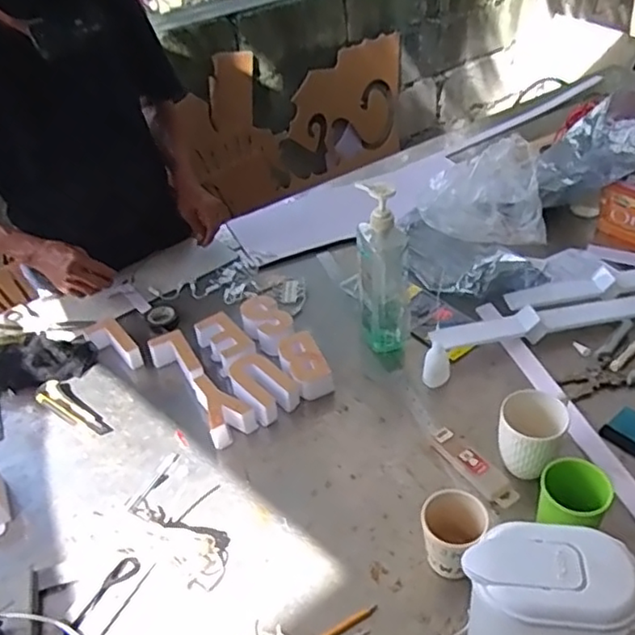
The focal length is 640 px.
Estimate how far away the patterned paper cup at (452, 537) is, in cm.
74.5
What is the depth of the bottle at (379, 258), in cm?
98.2
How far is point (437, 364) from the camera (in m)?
0.96
